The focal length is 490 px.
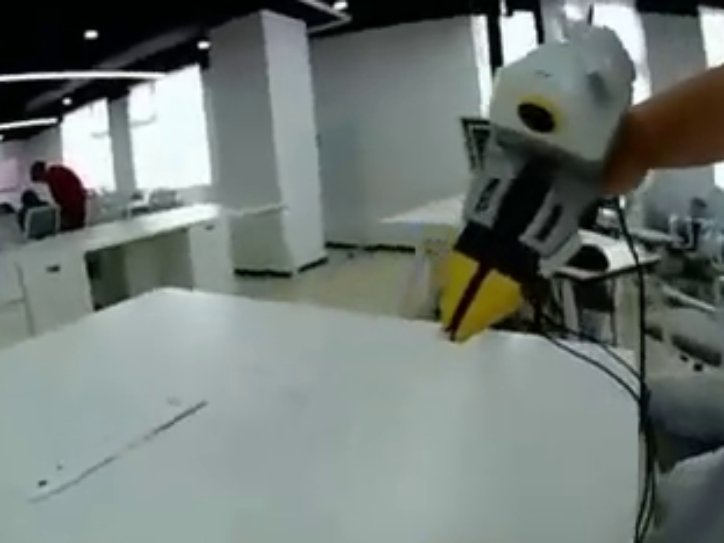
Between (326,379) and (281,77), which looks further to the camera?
(281,77)

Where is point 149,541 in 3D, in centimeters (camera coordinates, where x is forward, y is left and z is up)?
(37.9, 19.3, -25.2)

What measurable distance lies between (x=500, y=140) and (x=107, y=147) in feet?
20.369

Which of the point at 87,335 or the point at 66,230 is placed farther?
the point at 66,230

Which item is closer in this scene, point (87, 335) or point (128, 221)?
point (87, 335)

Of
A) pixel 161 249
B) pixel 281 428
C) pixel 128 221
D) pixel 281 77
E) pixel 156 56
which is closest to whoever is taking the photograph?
pixel 281 428

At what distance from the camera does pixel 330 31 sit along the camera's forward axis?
5.004 metres

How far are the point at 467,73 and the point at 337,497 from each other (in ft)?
15.528

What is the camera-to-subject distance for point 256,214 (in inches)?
156.47

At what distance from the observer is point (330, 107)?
518.3 cm

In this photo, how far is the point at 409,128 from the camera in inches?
192.06

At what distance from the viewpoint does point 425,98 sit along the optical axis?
15.575 ft

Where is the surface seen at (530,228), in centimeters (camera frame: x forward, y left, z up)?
(28.4, -10.1, 2.7)

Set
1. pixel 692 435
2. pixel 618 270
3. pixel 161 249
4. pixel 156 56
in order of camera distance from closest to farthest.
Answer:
pixel 618 270 < pixel 692 435 < pixel 161 249 < pixel 156 56

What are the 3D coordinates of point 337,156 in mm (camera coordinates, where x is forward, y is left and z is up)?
(5254, 240, 1246)

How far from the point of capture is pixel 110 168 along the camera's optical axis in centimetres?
545.7

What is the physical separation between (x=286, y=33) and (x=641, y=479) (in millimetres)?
4708

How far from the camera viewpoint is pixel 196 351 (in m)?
0.852

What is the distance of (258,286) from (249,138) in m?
1.378

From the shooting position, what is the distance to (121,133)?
5500mm

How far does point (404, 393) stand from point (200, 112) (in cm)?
526.8

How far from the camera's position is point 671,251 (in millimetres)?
3407

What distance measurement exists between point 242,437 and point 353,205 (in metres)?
4.828
